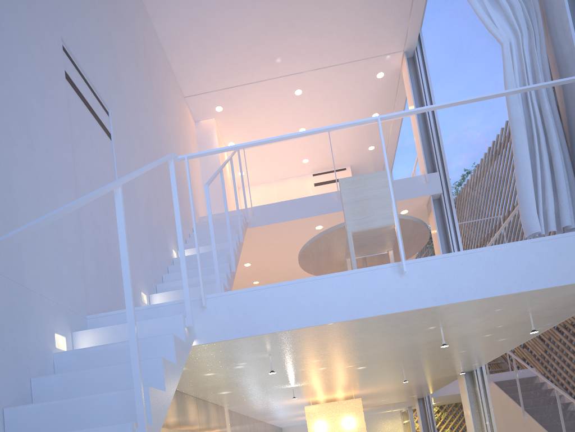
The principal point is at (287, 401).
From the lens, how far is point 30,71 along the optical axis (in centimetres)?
146

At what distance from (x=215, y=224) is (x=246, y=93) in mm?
1314

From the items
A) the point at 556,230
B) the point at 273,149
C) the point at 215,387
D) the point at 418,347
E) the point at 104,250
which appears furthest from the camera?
the point at 273,149

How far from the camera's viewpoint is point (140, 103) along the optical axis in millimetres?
2528

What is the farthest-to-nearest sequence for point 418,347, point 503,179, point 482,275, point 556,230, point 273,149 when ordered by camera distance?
point 503,179
point 273,149
point 418,347
point 556,230
point 482,275

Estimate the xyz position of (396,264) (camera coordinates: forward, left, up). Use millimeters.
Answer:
(1500, -353, 445)

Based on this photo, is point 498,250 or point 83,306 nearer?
point 498,250

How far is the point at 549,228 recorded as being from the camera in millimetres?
1570

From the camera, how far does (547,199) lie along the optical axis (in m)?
1.58

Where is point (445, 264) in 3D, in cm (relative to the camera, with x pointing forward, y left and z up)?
(148, -51, 44)

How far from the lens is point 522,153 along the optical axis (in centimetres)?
159

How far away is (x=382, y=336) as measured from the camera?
5.89 feet

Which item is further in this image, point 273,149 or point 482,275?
point 273,149

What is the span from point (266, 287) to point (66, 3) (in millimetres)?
1434

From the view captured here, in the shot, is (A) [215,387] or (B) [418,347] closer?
(B) [418,347]

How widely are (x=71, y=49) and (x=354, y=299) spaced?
149 centimetres

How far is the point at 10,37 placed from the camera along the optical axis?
138cm

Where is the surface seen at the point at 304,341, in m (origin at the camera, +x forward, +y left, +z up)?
(1.70, -0.06, 0.22)

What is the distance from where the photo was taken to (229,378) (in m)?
2.24

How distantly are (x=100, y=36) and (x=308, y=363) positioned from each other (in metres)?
1.76

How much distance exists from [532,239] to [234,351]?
1.05m

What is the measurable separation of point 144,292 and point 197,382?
49 cm

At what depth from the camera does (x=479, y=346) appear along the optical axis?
234cm
